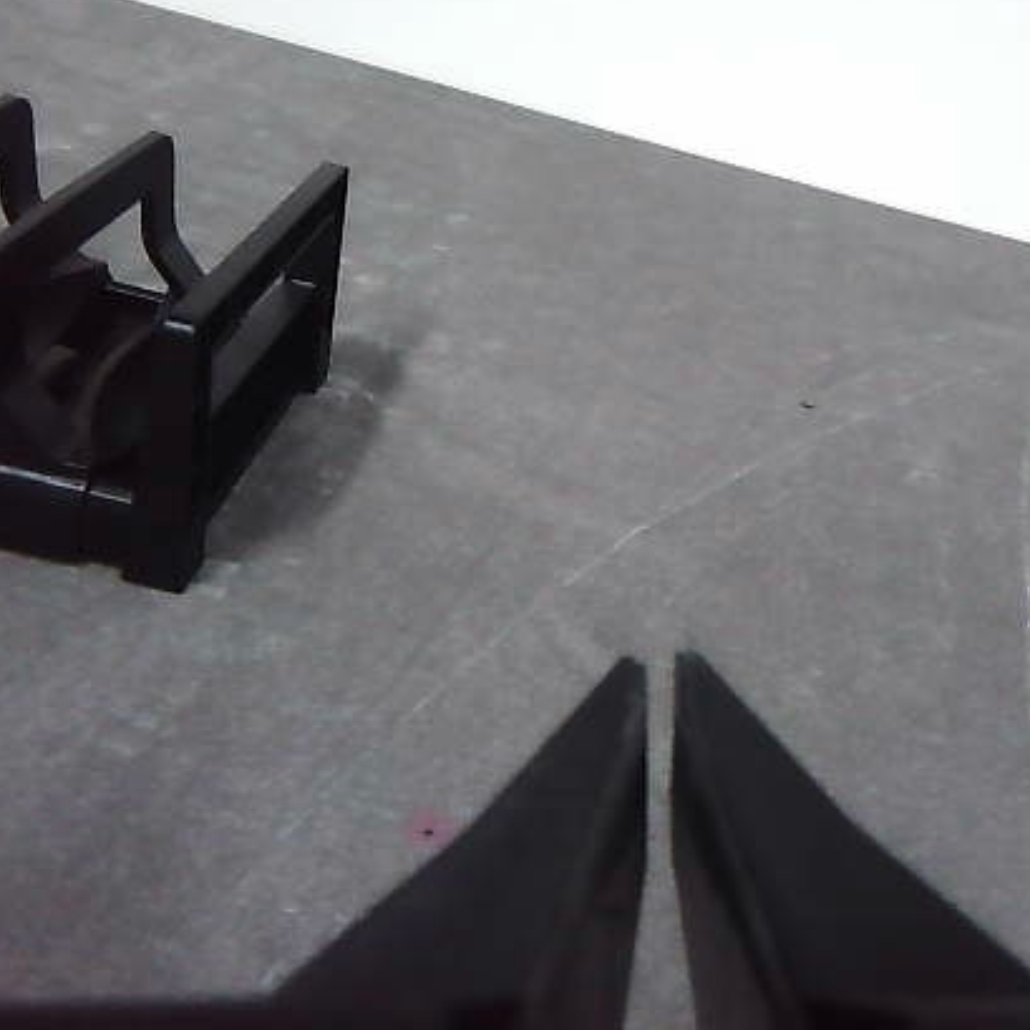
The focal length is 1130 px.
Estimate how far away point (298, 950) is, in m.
0.222
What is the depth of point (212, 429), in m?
0.285
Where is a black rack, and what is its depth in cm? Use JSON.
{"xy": [33, 401], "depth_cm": 28.7}
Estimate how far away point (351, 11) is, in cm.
69.0
